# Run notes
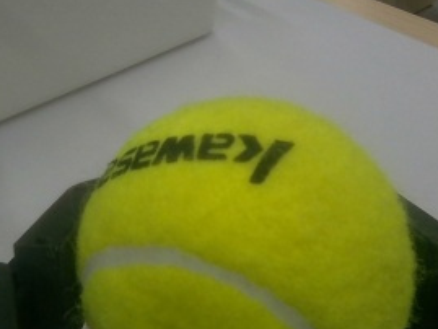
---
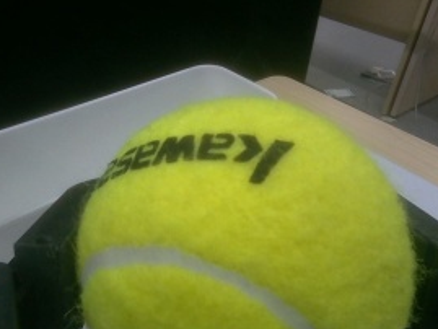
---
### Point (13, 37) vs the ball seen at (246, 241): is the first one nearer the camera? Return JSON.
{"answer": false}

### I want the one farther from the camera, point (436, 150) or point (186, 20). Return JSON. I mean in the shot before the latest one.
{"answer": "point (186, 20)"}

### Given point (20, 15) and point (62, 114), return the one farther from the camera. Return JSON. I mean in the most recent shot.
{"answer": "point (20, 15)"}

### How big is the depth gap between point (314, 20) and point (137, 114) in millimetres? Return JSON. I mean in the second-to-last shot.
{"answer_mm": 112}

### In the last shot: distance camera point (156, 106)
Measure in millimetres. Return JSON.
{"answer_mm": 315}

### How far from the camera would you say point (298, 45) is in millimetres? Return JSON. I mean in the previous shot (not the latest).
{"answer_mm": 339}

